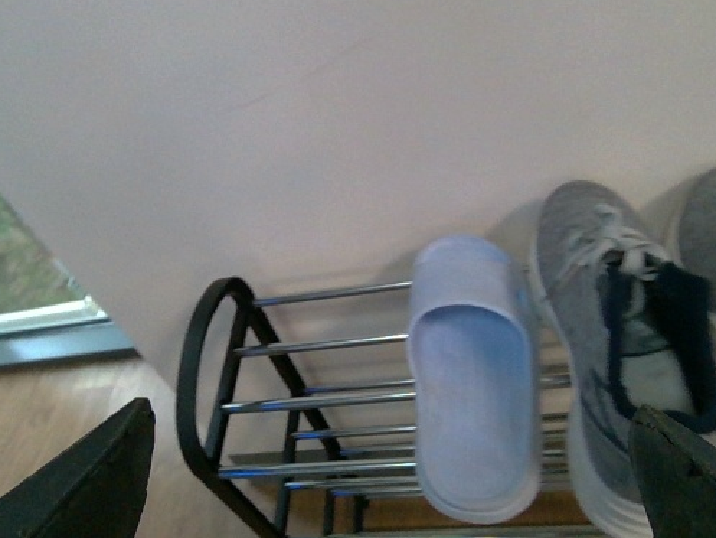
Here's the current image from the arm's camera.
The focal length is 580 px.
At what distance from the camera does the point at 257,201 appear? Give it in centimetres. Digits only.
48.2

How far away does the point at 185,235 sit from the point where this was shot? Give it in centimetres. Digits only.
51.1

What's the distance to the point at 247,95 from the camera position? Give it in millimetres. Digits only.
416

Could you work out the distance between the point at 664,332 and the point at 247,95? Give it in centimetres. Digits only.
31.5

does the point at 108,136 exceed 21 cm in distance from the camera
Yes

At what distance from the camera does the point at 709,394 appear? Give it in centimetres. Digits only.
31.6

